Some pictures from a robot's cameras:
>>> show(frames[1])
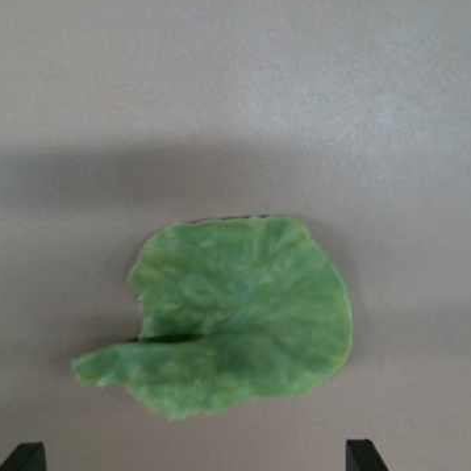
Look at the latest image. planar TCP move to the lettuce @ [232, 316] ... right: 1.3 cm, up: 1.9 cm
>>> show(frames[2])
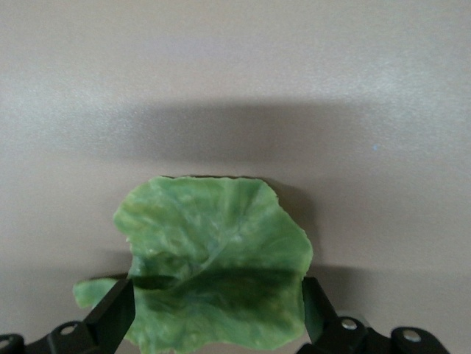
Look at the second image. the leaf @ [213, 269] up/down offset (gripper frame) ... up: 1.0 cm
